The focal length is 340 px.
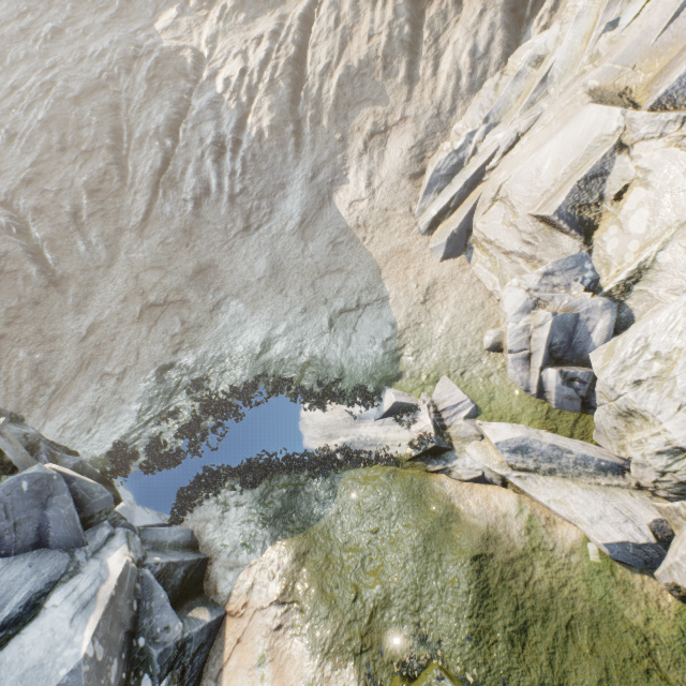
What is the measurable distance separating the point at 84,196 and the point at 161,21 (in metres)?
27.7

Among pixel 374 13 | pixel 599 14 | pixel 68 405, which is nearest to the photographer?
pixel 599 14

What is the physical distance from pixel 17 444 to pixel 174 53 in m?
40.8

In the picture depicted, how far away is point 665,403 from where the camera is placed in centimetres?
816

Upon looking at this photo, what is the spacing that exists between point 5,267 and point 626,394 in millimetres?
35669

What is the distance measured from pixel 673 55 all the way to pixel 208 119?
95.2 feet

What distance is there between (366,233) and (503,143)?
806cm

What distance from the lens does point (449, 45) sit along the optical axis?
74.1ft

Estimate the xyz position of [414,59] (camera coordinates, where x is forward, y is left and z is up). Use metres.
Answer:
(24.06, -5.00, 19.89)

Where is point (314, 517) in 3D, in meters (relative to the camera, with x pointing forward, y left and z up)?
(11.09, 0.92, -5.63)

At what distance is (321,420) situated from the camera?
14.4m

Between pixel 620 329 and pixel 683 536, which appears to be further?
pixel 620 329

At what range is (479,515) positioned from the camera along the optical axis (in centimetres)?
955

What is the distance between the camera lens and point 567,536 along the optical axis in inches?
339

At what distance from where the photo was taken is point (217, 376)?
58.8ft

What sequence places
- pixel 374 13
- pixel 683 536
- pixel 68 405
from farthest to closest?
pixel 374 13 → pixel 68 405 → pixel 683 536

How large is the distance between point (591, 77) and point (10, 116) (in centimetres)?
5004

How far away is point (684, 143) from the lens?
10.2 meters

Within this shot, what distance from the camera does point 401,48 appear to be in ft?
79.1

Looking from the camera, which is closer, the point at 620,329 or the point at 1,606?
the point at 1,606

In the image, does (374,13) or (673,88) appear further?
(374,13)

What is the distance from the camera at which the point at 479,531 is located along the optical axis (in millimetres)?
9164

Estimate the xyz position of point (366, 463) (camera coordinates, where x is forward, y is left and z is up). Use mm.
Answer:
(12141, -816, -4268)
